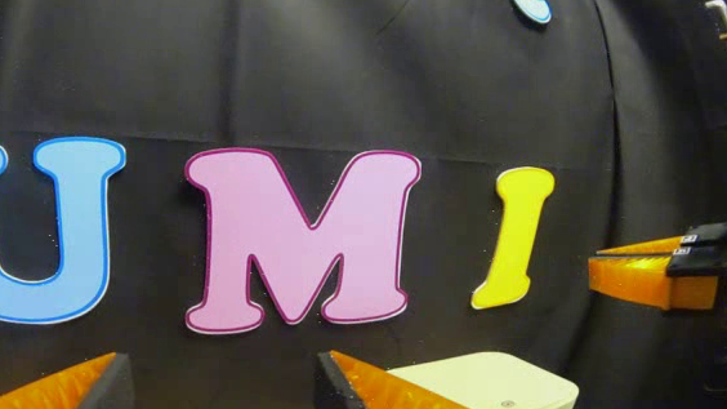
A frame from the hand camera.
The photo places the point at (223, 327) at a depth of 0.552 m.
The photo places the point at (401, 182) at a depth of 0.624 m.
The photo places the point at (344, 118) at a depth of 0.587 m.
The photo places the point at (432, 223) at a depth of 0.656 m.
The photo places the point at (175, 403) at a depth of 0.557 m.
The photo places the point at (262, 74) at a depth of 0.535 m.
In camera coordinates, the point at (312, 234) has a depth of 0.584 m.
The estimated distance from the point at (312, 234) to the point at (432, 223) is 0.197 m.
